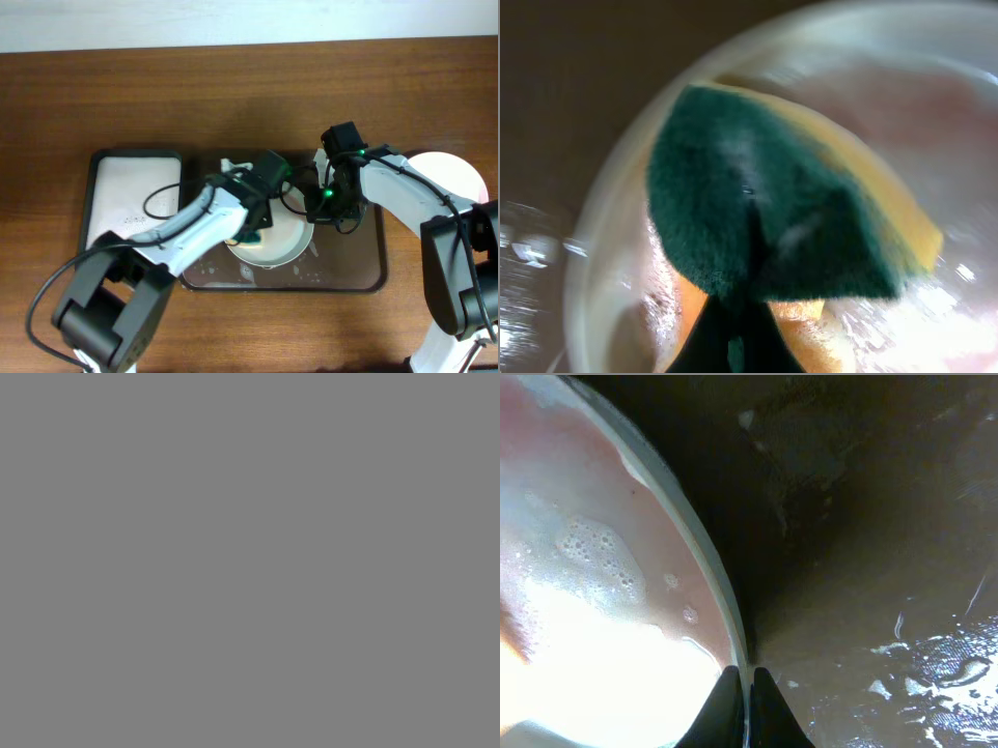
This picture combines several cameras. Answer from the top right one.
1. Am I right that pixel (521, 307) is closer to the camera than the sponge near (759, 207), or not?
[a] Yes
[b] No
b
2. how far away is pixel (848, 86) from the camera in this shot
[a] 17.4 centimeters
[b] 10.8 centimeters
b
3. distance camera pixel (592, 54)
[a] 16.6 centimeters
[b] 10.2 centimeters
b
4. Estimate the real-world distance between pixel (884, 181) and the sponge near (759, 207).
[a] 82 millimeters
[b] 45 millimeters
b
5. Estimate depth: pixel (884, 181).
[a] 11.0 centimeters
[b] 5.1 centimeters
a
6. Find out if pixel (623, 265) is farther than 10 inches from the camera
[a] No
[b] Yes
a
